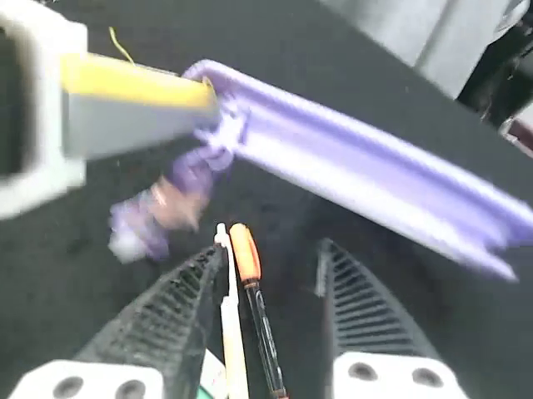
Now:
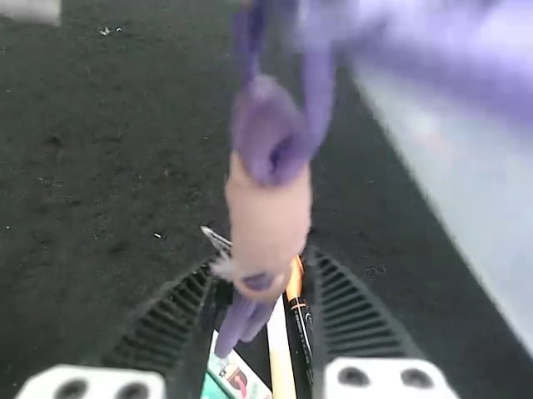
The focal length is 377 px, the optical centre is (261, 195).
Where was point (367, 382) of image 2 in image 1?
on the gripper
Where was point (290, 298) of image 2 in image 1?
[244, 277]
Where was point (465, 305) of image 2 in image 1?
[407, 269]
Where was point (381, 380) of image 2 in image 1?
on the gripper
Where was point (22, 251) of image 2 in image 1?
out of view
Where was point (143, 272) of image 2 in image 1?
[107, 269]
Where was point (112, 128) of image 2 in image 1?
hidden
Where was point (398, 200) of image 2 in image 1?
hidden
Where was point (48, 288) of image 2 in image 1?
[19, 294]
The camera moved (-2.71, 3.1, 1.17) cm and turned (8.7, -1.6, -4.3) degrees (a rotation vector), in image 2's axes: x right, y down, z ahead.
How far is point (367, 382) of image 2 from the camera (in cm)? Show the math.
Match in image 1: it moves with the camera, so can't triangulate
Depth by eye ≈ 7.3 cm
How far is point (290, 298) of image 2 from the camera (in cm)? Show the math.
Match in image 1: (244, 277)
Lens distortion: small
With the camera's turn undone = (244, 277) rotated by (-8.7, 1.6, 4.3) degrees = (245, 338)
Parallax in x = 245 - 290 = -45 px
Pixels from centre = 245 - 261 = -16 px
Depth = (focal length · move right - pixels from centre · move ahead) / parallax = (377 · (-2.71) - (-16) · 1.17) / (-45) = (-1021.67 - (-18.72)) / (-45) = -1002.95 / (-45) = 22.3 cm
